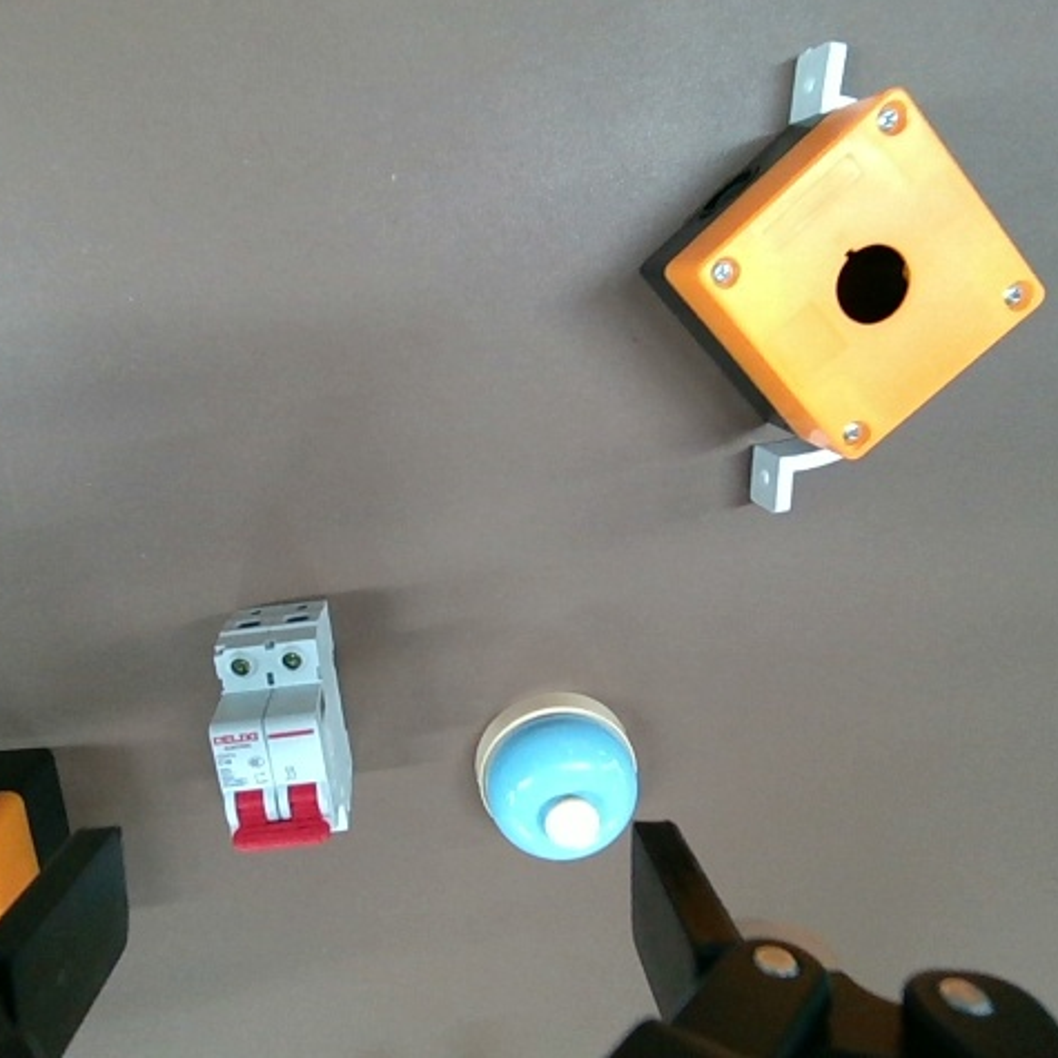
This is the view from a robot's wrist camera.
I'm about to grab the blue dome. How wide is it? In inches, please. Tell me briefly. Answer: For the blue dome, the width is 2.4 inches.
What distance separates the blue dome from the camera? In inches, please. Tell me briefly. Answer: The blue dome has a depth from the camera of 12.6 inches.
